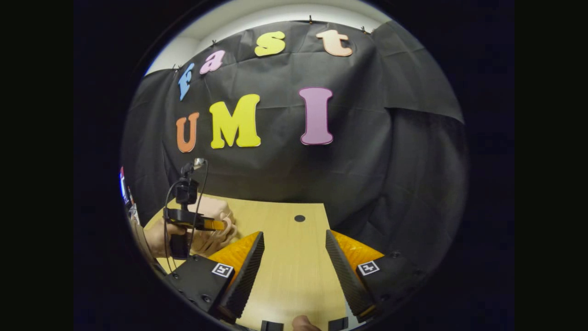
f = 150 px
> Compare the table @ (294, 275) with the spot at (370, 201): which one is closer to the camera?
Weighing the table @ (294, 275) against the spot at (370, 201) for camera distance, the nearer is the table @ (294, 275).
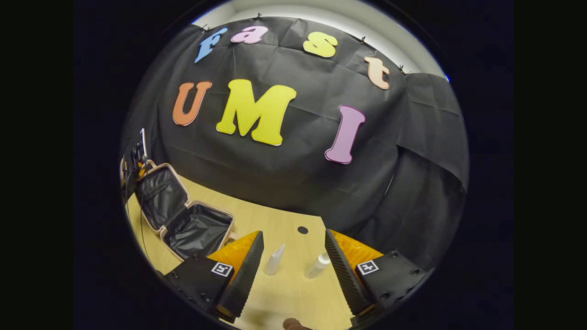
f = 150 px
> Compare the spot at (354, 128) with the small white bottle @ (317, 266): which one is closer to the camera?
Weighing the spot at (354, 128) against the small white bottle @ (317, 266) for camera distance, the nearer is the small white bottle @ (317, 266).
